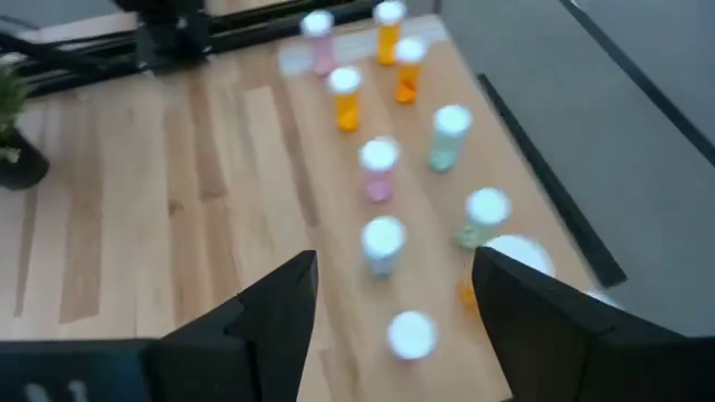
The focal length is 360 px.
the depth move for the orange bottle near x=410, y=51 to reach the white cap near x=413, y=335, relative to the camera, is closer
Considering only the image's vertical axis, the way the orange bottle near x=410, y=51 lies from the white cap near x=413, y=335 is up.
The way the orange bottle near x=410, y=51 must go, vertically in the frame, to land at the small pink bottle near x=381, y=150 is down.
